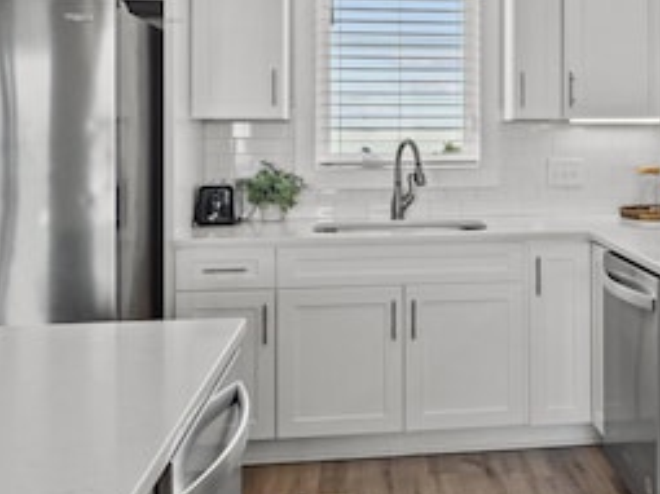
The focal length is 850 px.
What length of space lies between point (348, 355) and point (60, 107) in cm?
140

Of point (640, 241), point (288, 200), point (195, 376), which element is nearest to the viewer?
point (195, 376)

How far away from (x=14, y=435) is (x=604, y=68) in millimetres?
2790

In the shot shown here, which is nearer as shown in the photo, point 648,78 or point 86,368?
point 86,368

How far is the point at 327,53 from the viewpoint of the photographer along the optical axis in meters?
3.96

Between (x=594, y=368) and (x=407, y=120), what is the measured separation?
1.41 meters

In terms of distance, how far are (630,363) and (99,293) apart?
69.7 inches

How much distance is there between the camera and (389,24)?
3938 millimetres

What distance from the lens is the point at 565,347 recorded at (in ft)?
11.3

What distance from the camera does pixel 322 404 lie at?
350 centimetres

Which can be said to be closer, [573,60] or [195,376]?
[195,376]

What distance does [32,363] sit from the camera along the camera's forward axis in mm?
1603

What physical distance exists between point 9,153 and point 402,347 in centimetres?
157

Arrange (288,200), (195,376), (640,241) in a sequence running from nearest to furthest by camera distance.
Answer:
1. (195,376)
2. (640,241)
3. (288,200)

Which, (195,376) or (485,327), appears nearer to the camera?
(195,376)

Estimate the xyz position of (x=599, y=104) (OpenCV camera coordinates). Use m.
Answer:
(1.12, -0.59, 3.40)

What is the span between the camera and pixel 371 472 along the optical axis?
3.46 meters

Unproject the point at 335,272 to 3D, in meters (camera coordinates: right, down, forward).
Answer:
(0.03, 0.09, 3.43)

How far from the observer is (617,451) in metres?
3.10

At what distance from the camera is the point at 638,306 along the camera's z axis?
8.92 feet

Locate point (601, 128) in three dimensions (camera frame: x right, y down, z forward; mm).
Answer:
(1289, -557, 3885)

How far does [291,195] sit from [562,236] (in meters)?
1.20

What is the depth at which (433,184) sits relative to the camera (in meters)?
3.99
